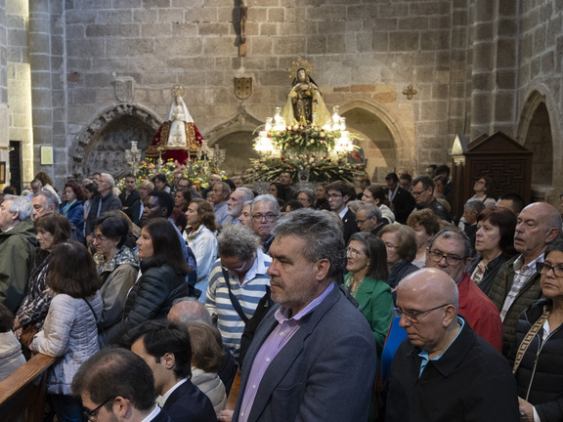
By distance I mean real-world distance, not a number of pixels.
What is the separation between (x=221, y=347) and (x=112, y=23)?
1519cm

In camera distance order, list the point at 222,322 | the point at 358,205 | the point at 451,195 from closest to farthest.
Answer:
the point at 222,322
the point at 358,205
the point at 451,195

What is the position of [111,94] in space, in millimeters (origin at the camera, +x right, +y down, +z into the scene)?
(-3607, -2475, 17905)

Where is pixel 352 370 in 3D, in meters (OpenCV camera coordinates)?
(0.20, 0.45, 2.36)

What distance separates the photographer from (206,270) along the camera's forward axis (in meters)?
6.23

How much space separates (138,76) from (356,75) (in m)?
4.59

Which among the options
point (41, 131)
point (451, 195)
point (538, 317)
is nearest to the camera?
point (538, 317)

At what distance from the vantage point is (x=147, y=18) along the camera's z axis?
58.8 feet

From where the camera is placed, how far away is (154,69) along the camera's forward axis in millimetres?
17985

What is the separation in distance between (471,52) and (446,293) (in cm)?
1309

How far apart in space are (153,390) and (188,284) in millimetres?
2326

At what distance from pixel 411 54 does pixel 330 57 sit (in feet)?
5.39

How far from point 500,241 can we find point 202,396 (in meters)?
2.35

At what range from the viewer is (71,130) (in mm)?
17860

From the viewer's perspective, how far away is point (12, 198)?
6340mm

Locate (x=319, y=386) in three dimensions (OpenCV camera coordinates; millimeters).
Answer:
(104, 490, 2347)

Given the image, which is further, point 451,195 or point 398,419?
point 451,195

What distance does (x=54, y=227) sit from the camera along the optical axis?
204 inches

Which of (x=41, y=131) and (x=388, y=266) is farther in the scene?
(x=41, y=131)

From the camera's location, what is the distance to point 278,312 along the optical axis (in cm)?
265

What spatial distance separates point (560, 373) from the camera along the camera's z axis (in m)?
3.40

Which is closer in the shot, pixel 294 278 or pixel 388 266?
pixel 294 278

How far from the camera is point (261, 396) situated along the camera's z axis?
2.48 meters
